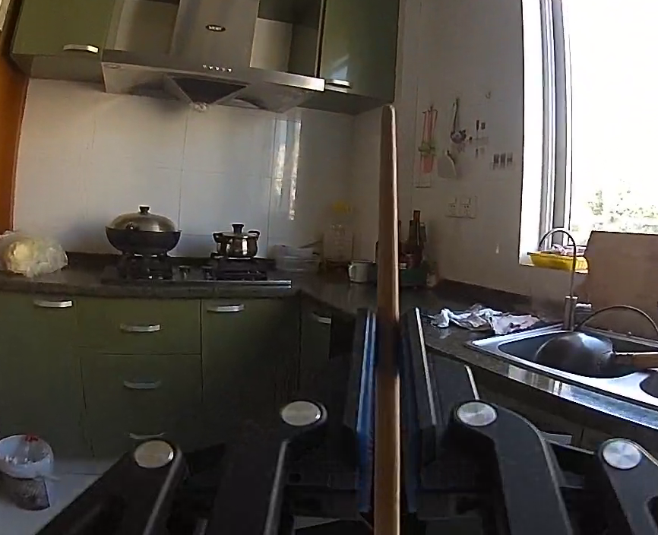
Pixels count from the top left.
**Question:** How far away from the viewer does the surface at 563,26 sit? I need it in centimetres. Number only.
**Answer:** 139.1

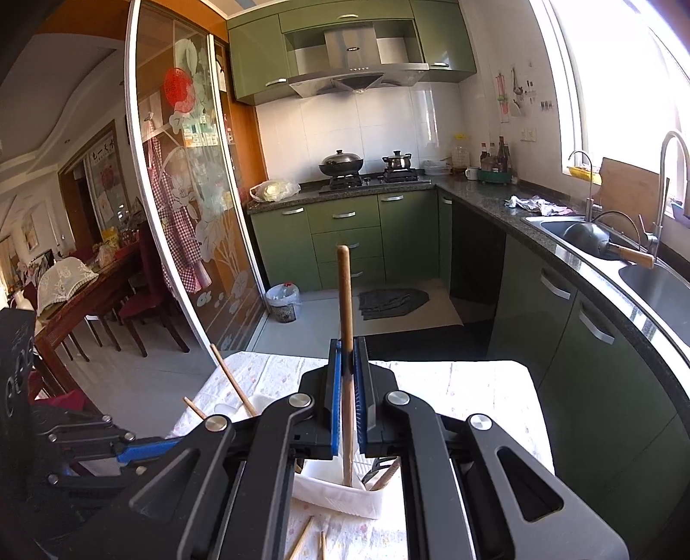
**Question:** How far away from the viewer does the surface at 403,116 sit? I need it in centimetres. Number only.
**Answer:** 181.3

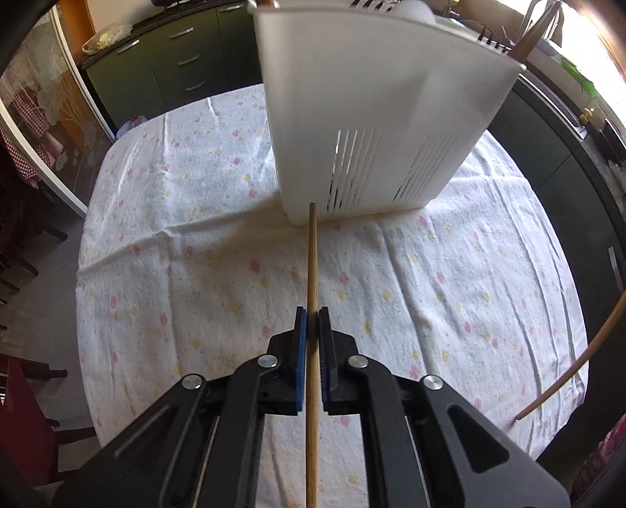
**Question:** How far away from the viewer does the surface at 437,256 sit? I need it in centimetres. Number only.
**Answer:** 18.6

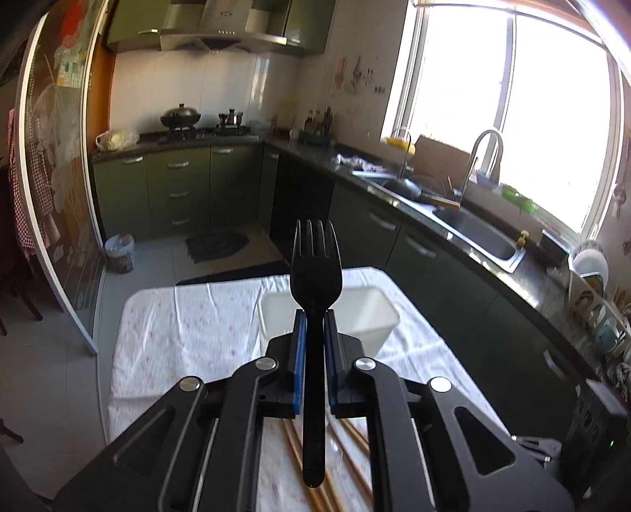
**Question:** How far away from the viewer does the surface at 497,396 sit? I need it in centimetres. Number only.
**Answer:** 51.9

